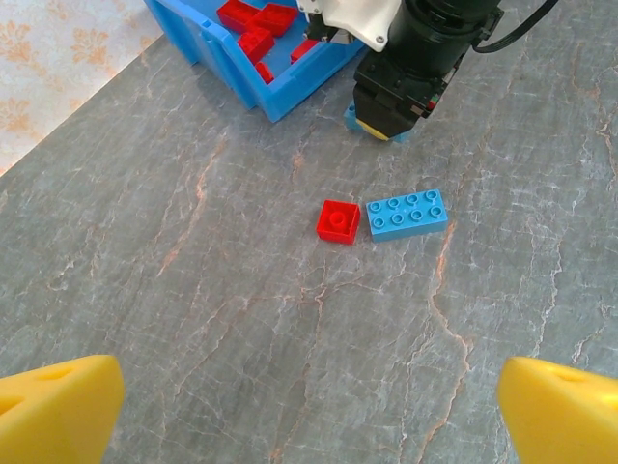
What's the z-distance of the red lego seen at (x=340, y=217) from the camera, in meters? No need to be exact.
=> 0.34m
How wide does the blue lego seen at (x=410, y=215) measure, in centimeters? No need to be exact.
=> 4cm
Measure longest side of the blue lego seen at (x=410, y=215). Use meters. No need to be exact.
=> 0.06m
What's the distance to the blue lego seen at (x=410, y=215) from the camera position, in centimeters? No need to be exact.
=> 32cm
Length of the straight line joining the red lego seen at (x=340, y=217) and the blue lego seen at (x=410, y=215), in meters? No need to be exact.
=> 0.06m
